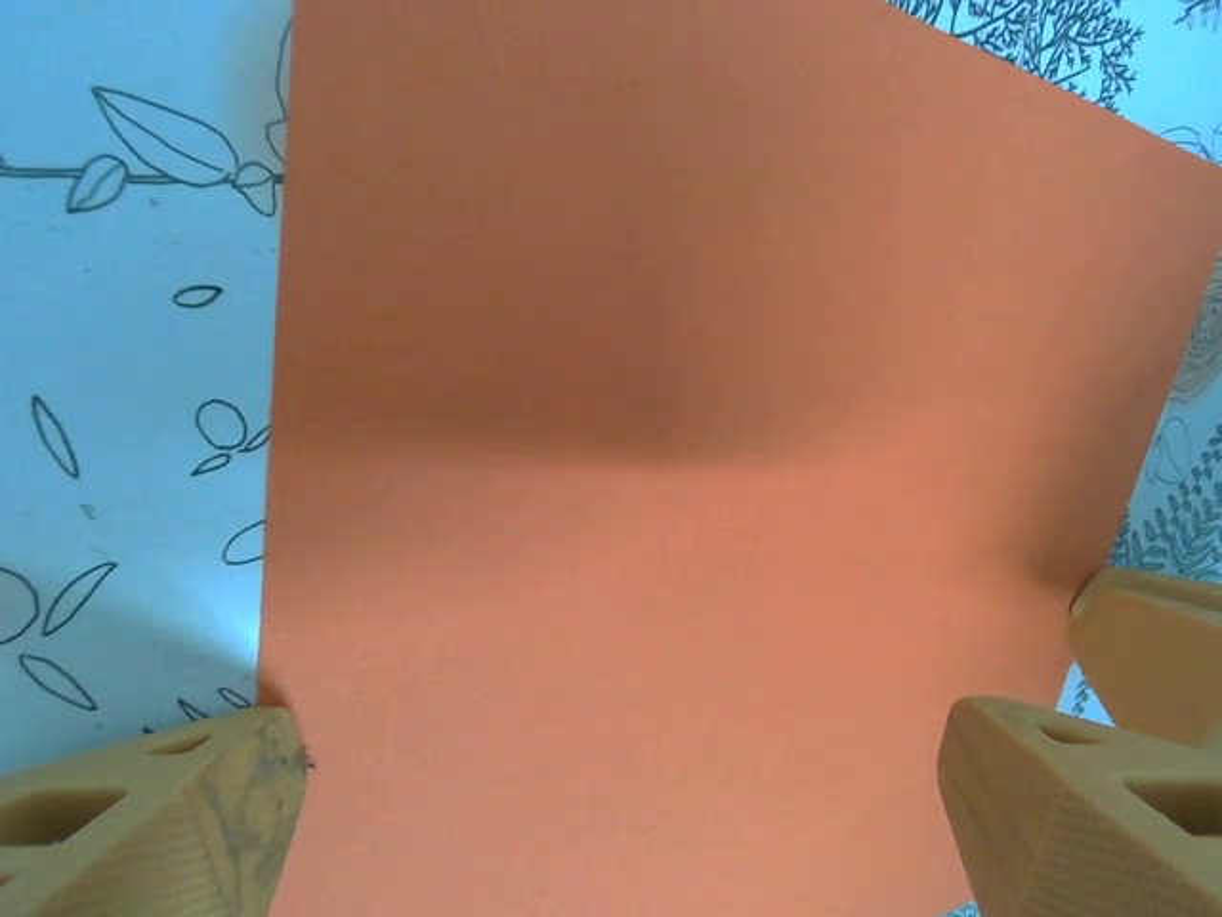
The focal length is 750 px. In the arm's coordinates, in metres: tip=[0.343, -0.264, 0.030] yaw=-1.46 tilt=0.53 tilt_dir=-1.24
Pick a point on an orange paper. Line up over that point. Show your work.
Orange paper: pixel (732, 342)
Going straight down, the gripper lands at: (548, 658)
Offset right in the image ≈ 0.031 m
Offset up in the image ≈ 0.044 m
Image right, in the arm's axes = (cos(yaw), sin(yaw)) = (cos(-1.46), sin(-1.46)) = (0.111, -0.994)
Image up, in the arm's axes = (-sin(yaw), cos(yaw)) = (0.994, 0.111)
Move = offset right × image right + offset up × image up = 0.031 × (0.111, -0.994) + 0.044 × (0.994, 0.111) = (0.047, -0.026) m
Target = tip + move = (0.343, -0.264) + (0.047, -0.026) = (0.390, -0.290) m
Distance to move = √(0.047² + (-0.026)²) = 0.054 m
Already lined up (within 0.02 m)? 0.054 ≥ 0.02, so no
